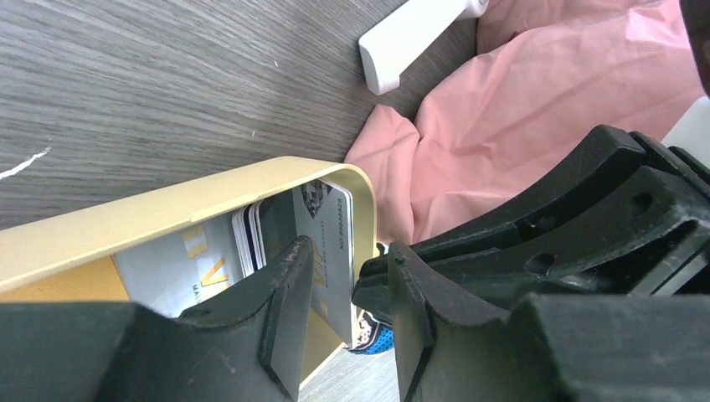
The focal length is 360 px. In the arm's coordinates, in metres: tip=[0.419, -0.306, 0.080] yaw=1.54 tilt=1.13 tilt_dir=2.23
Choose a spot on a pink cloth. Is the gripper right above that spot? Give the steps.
Pink cloth: pixel (439, 162)
Spot straight below the gripper: (263, 226)
Offset right in the picture ~ 0.143 m
Offset up in the picture ~ 0.015 m
Picture right, in the arm's axes = (cos(yaw), sin(yaw)) = (cos(1.54), sin(1.54)) = (0.031, 1.000)
Picture up, in the arm's axes = (-sin(yaw), cos(yaw)) = (-1.000, 0.031)
Move = offset right * picture right + offset up * picture up = 0.143 * (0.031, 1.000) + 0.015 * (-1.000, 0.031) = (-0.011, 0.143) m
Goal = tip + move = (0.419, -0.306) + (-0.011, 0.143) = (0.408, -0.163) m
Distance to move = sqrt((-0.011)**2 + 0.143**2) = 0.143 m
Lined up (within 0.02 m)? 0.143 >= 0.02, so no
